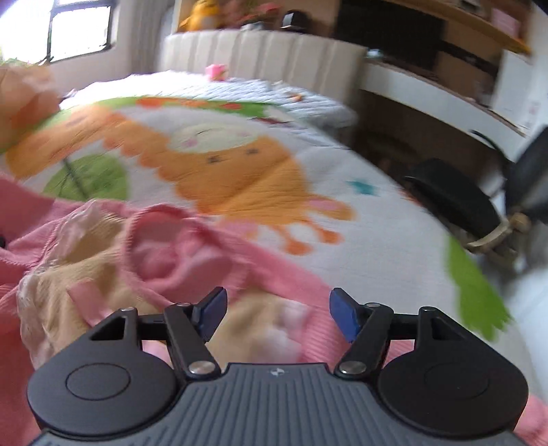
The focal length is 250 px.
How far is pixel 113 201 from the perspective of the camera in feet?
0.709

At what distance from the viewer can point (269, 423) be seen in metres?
0.041

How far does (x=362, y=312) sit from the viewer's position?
9.3 centimetres

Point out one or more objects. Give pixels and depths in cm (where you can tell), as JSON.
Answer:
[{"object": "white knitted blanket", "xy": [239, 89]}, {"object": "window", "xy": [79, 31]}, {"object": "padded headboard", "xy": [260, 51], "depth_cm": 113.5}]

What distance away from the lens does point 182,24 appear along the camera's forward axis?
52.39 inches

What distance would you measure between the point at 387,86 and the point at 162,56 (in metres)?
1.558

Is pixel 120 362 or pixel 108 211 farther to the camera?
pixel 108 211

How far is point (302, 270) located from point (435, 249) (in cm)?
19.5

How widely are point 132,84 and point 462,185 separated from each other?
1.549 metres

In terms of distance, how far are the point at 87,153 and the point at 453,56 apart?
184.9 cm

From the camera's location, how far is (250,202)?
0.296 meters

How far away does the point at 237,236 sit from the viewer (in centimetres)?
24.3

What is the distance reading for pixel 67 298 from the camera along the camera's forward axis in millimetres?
136

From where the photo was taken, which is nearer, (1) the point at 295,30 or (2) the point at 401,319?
(2) the point at 401,319

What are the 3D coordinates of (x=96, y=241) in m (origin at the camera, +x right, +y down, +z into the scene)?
(-0.154, 0.006, 0.179)

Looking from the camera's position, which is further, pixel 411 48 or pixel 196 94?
pixel 411 48

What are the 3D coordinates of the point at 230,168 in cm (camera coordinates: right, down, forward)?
(-6.2, -8.6, 32.4)

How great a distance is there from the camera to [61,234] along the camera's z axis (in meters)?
0.166
